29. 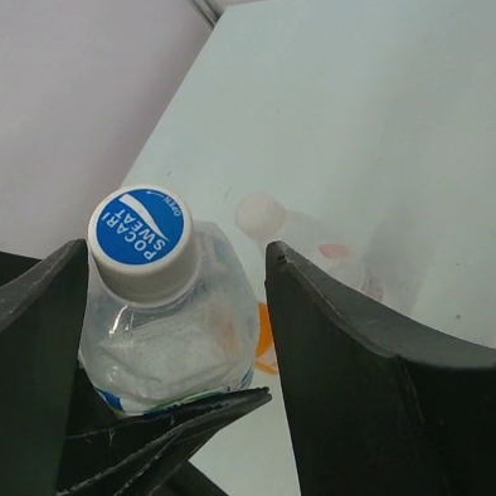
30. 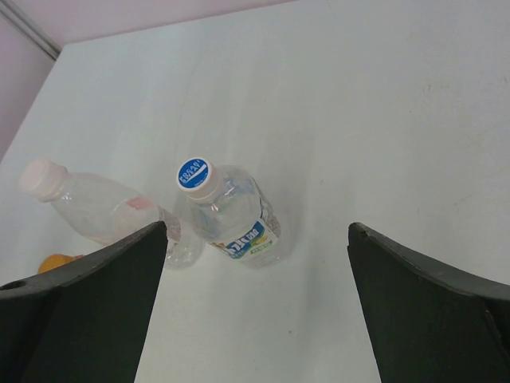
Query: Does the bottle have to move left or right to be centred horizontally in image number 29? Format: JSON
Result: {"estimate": "right"}
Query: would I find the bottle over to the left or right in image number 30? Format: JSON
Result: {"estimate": "left"}
